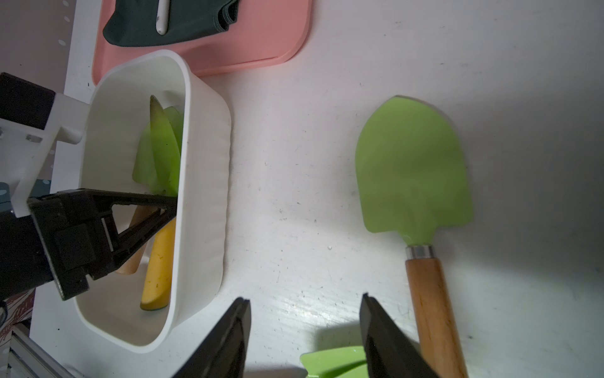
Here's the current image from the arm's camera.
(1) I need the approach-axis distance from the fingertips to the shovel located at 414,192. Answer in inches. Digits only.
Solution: 3.2
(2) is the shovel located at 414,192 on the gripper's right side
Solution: Yep
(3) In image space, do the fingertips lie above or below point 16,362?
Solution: Above
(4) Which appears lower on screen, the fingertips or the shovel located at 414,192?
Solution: The fingertips
